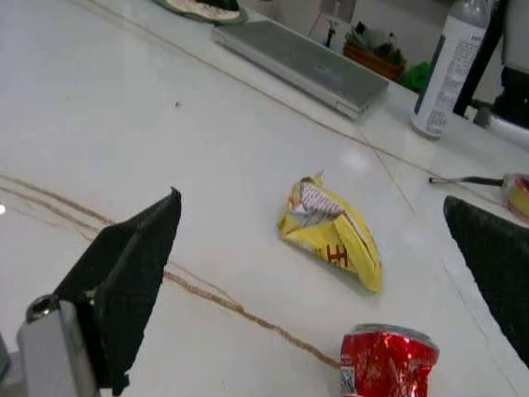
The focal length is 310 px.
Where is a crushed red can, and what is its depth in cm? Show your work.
Position in the image: (387, 359)
Edge pixels: (340, 362), (435, 362)
Span in the image = 435 - 340 = 95 px
Actual span ≈ 5.5 cm
Depth = focal length · actual span / span in the image = 310 · 5.5 / 95 = 17.9 cm
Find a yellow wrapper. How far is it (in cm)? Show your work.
Position in the image: (318, 222)
Edge pixels: (289, 198), (377, 249)
Span in the image = √((377 - 289)² + (249 - 198)²) = 102 px
Actual span ≈ 8.3 cm
Depth = focal length · actual span / span in the image = 310 · 8.3 / 102 = 25.2 cm
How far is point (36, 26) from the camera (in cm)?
45.6
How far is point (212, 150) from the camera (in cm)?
34.4
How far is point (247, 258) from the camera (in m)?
0.254
